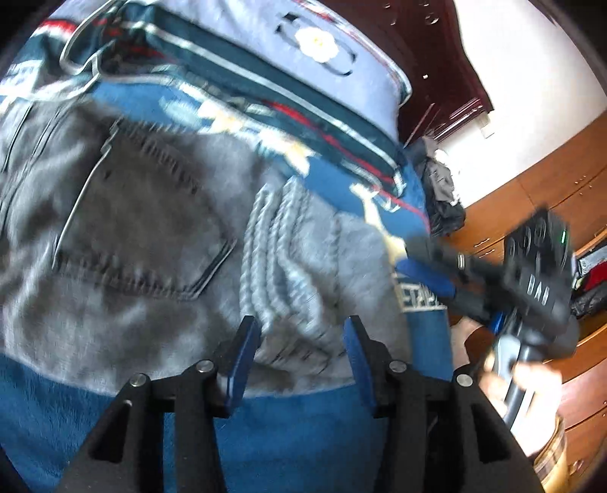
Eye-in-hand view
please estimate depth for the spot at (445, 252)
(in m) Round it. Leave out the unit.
0.13
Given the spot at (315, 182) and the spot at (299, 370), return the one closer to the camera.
spot at (299, 370)
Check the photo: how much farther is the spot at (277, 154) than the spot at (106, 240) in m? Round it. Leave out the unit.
0.18
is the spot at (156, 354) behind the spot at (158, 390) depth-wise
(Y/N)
Y
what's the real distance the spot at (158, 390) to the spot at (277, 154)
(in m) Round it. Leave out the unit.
0.29
